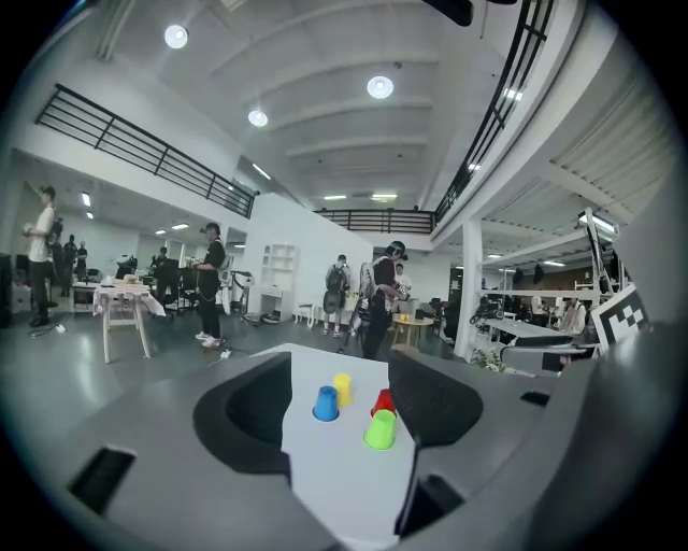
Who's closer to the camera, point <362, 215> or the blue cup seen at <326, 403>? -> blue cup seen at <326, 403>
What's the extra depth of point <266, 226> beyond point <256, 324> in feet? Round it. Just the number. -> 4
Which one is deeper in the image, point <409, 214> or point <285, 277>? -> point <409, 214>
